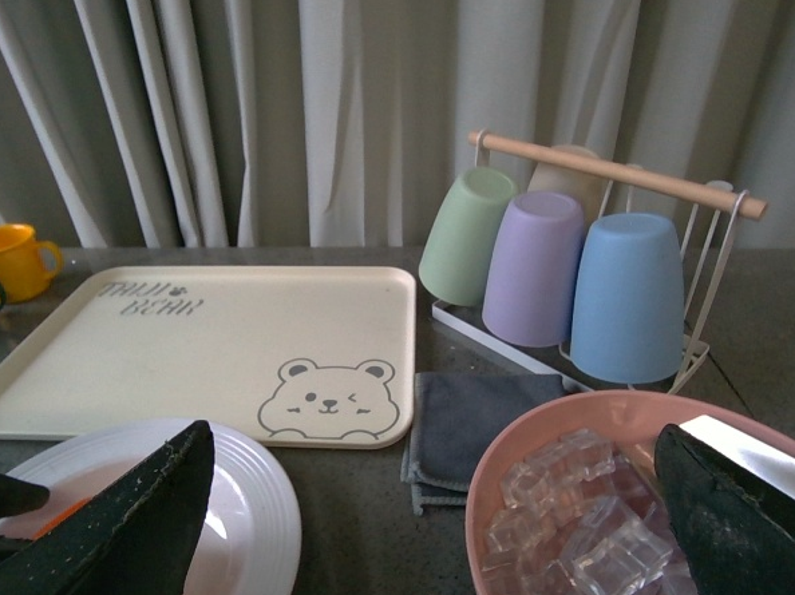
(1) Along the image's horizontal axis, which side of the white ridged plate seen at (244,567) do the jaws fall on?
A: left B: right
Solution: B
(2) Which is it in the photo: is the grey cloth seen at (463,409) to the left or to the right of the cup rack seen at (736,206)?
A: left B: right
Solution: A
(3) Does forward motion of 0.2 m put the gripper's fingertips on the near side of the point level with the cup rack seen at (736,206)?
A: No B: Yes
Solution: B
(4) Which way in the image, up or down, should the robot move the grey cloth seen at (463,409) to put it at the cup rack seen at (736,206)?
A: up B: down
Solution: A
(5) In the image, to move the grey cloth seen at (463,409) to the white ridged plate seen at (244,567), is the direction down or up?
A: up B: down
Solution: B
